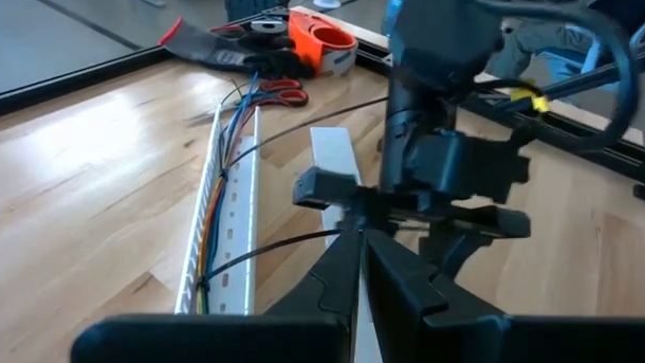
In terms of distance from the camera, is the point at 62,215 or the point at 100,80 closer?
the point at 62,215

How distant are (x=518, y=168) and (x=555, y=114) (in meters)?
0.49

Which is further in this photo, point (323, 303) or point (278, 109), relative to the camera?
point (278, 109)

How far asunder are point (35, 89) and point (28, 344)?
1.185 ft

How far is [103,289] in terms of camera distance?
11.25 inches

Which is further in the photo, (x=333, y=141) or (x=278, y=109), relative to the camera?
(x=278, y=109)

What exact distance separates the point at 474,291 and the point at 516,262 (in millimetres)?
70

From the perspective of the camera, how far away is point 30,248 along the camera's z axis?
0.30 m

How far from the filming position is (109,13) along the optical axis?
299.8 cm

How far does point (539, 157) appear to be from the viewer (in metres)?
0.51

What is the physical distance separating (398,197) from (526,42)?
91.29 inches

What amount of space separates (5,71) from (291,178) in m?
2.70

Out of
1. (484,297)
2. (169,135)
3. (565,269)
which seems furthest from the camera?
(169,135)

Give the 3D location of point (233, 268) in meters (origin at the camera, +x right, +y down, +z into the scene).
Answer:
(-0.082, 0.080, 0.314)

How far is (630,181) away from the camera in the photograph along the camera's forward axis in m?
0.49

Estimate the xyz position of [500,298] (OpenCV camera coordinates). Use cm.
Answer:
(17.1, 11.2, 32.2)

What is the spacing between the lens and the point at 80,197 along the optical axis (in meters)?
0.35

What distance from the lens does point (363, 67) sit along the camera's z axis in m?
0.66

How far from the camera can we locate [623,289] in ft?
1.14

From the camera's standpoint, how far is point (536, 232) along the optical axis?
0.39 metres

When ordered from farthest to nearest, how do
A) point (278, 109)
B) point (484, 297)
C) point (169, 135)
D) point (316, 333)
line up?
point (278, 109) > point (169, 135) > point (484, 297) > point (316, 333)

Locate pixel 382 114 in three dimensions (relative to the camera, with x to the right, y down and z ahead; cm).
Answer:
(9.4, -10.5, 53.9)

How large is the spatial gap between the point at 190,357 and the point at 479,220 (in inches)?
9.91
